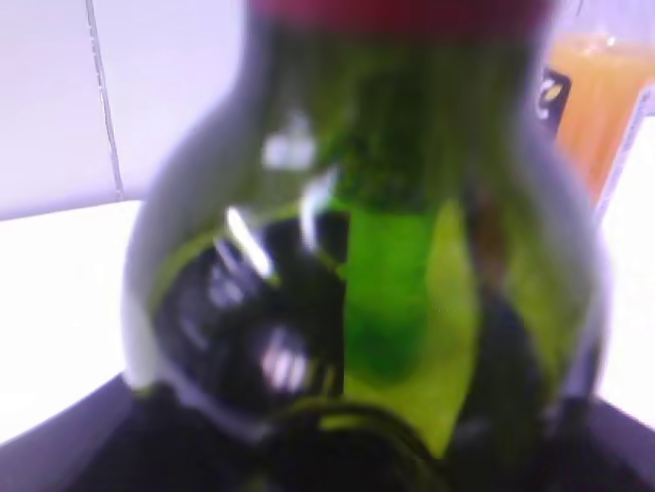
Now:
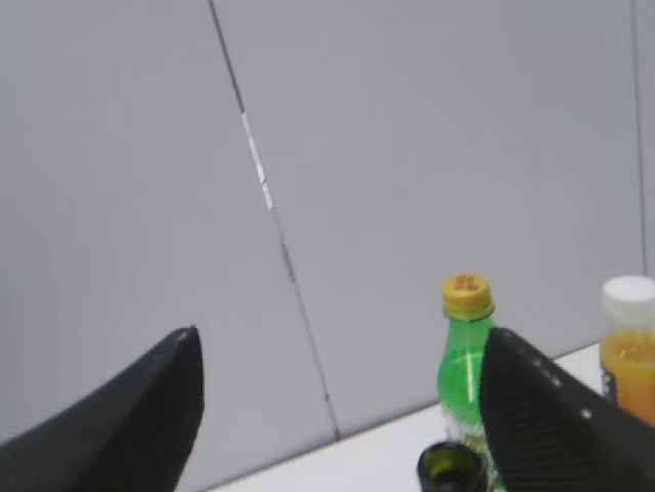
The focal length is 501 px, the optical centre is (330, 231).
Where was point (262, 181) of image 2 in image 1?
out of view
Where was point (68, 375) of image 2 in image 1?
out of view
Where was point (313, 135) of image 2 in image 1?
out of view
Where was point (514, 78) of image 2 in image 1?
out of view
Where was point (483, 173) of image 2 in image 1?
out of view
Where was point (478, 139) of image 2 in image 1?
out of view
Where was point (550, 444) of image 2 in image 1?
on the gripper
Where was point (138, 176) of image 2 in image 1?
out of view
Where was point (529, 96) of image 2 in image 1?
out of view
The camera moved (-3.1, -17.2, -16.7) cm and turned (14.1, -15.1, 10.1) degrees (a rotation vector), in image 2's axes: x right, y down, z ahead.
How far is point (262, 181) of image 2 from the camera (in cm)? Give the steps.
Same point in image 1: out of view, so can't triangulate
Estimated depth ~ 50.4 cm
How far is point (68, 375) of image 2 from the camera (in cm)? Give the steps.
Same point in image 1: out of view, so can't triangulate
Estimated depth ~ 49.4 cm
